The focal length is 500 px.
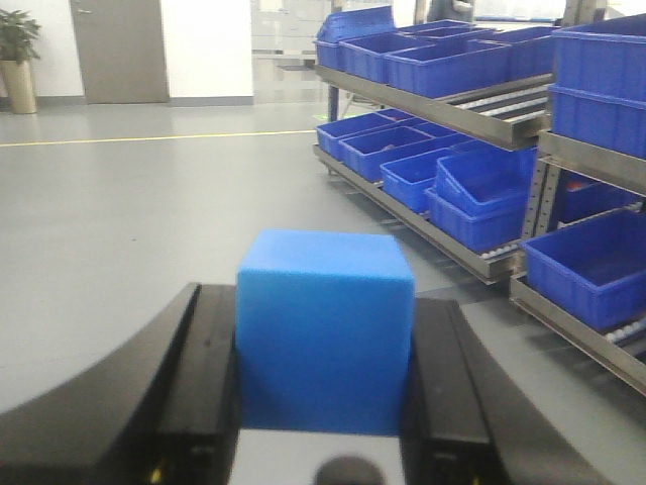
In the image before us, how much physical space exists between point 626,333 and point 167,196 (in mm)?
2385

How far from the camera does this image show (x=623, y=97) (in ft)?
4.212

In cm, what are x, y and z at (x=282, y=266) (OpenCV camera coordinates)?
(-0.5, 0.9, 9.1)

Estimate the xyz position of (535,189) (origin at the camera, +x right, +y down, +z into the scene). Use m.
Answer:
(0.787, -0.100, 1.747)

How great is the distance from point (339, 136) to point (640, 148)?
1.810m

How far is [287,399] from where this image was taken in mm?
101

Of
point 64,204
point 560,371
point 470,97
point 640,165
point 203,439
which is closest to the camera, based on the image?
point 203,439

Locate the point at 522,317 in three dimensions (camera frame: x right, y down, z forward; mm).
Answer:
(804, 378, 1893)

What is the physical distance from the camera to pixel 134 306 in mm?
1906

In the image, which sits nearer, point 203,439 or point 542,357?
point 203,439

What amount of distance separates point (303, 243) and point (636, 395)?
181.3 cm

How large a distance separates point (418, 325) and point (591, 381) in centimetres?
178.0

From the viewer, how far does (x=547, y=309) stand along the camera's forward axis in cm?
160.5

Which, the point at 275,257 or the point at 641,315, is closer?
the point at 275,257

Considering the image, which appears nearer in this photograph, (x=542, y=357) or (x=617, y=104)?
(x=617, y=104)

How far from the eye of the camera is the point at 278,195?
3.036m

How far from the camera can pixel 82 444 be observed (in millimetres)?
62

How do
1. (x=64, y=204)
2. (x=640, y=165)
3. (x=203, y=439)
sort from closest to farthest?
(x=203, y=439) → (x=640, y=165) → (x=64, y=204)

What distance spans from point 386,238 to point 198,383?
0.163 feet

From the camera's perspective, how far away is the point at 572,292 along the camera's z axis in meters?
1.508

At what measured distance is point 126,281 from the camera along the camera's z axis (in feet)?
6.799

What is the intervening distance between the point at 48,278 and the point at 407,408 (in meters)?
2.290

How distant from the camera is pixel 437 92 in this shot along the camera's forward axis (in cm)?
210.4
